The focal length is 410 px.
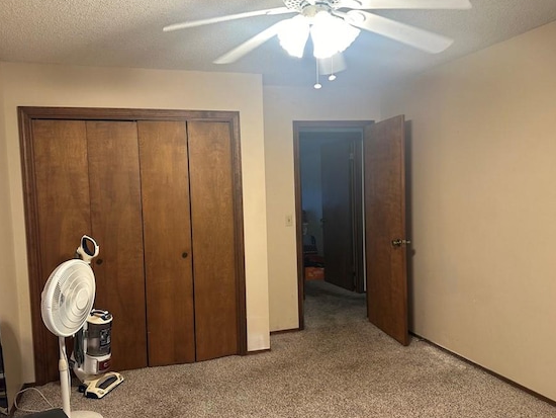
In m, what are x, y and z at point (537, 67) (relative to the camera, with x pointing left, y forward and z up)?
(-1.50, 2.42, 0.82)

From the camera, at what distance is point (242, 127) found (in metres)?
3.14

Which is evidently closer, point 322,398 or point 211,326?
point 322,398

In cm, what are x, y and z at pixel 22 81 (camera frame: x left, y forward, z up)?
(171, 269, 85)

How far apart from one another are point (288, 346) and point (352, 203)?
2.02m

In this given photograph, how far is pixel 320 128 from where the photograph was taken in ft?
12.5

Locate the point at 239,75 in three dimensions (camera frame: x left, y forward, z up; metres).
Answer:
(0.30, 3.11, 1.02)

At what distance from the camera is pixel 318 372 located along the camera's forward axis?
115 inches

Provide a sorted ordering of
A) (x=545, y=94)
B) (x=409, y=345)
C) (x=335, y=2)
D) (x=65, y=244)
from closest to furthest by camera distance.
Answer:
(x=335, y=2) < (x=545, y=94) < (x=65, y=244) < (x=409, y=345)

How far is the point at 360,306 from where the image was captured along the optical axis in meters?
4.44

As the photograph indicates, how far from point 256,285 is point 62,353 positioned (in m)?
1.45

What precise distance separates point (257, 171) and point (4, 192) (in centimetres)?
172

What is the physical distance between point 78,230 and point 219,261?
1.04 metres

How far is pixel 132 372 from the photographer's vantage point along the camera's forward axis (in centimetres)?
297

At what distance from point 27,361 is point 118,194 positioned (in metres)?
1.31

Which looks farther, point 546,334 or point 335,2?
point 546,334

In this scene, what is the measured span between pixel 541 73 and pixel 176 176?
241 centimetres

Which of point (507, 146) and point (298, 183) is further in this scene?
point (298, 183)

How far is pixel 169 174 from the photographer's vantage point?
2994mm

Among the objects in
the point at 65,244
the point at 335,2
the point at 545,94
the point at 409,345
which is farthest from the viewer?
the point at 409,345

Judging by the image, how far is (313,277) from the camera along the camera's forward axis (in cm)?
557

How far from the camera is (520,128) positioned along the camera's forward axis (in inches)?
100

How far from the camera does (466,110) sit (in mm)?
2913
